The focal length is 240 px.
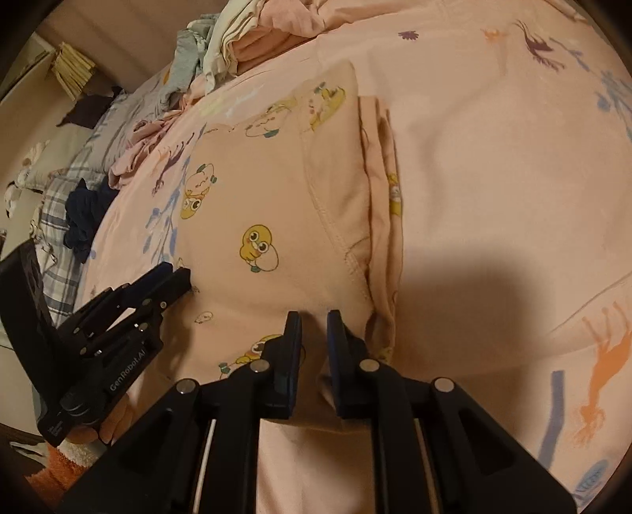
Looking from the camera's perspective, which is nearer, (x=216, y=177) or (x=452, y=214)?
(x=452, y=214)

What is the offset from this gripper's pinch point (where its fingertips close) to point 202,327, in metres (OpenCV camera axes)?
(-0.078, 0.010, 0.018)

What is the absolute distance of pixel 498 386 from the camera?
0.070 m

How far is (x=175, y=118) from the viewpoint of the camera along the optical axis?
18.53 inches

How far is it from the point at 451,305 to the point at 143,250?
0.335 meters

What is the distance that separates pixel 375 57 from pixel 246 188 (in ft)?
0.697

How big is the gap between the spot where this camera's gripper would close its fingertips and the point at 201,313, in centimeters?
8.2

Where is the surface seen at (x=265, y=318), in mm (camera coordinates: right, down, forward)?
(-27, 32, 124)

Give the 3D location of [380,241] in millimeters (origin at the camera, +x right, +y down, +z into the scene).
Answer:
(30, -8, 110)

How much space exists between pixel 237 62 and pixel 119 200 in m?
0.414

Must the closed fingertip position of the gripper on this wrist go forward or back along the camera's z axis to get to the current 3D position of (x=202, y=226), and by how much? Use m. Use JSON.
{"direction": "forward", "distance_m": 0.021}

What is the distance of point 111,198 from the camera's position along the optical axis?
476 mm

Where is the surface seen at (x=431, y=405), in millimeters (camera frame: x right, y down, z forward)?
(37, 47, 61)

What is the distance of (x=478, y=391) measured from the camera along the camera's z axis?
0.244ft

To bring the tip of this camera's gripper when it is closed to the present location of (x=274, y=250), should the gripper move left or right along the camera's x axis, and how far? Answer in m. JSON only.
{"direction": "left", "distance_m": 0.022}

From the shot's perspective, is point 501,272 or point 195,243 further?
point 195,243

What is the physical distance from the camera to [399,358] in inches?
3.84

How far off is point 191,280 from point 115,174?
0.562 m

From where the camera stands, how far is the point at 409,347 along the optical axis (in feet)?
0.318

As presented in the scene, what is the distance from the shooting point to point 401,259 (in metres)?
0.112

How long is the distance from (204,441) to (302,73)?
13.49 inches

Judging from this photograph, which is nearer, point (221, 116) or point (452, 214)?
point (452, 214)

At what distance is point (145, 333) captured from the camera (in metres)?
0.110

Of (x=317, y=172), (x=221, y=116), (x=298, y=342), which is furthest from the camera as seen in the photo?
(x=221, y=116)

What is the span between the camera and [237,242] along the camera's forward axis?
132 mm

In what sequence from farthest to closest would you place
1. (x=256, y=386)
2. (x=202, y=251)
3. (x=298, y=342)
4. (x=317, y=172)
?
1. (x=202, y=251)
2. (x=317, y=172)
3. (x=298, y=342)
4. (x=256, y=386)

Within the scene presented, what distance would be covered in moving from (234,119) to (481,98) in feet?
0.930
